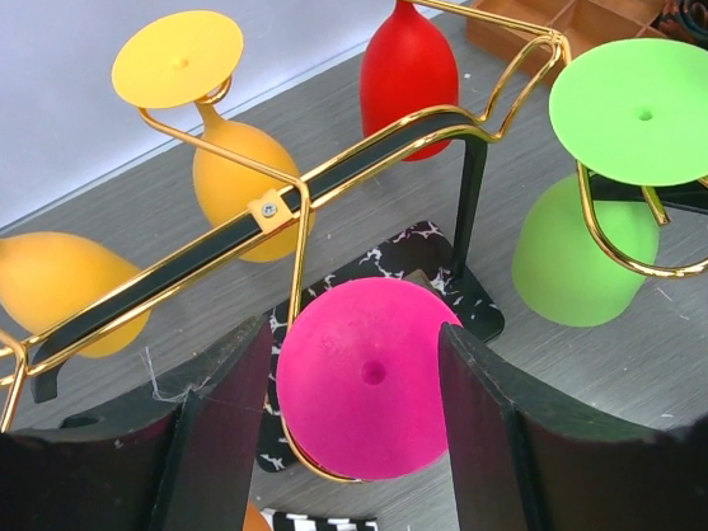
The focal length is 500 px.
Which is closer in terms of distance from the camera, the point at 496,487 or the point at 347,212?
the point at 496,487

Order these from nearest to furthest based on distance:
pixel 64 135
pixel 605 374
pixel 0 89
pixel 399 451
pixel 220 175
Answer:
pixel 399 451 → pixel 220 175 → pixel 605 374 → pixel 0 89 → pixel 64 135

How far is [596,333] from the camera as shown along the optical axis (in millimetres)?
462

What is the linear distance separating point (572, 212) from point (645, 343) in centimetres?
25.9

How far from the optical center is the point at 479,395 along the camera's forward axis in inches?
3.81

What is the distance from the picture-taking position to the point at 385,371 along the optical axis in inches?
7.33

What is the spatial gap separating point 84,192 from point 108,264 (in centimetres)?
30.3

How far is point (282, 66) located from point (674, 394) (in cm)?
55.3

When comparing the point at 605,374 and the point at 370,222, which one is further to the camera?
the point at 370,222

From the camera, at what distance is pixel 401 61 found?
342 millimetres

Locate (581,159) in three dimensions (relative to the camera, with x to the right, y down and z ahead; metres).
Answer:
(0.089, -0.042, 0.194)

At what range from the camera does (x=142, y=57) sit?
27.6cm

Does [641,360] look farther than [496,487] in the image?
Yes

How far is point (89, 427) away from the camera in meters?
0.068

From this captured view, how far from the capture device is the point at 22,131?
530mm

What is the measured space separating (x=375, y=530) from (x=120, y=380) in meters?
0.294

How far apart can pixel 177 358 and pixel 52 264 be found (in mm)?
207

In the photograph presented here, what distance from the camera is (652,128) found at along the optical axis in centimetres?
19.4

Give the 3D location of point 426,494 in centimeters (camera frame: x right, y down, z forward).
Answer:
(6.3, 20.1, 43.0)

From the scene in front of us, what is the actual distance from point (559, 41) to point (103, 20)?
0.440 m

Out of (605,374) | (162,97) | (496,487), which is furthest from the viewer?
(605,374)

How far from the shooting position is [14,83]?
48.9 centimetres

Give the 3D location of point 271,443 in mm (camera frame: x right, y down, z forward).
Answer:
(-75, 162, 449)
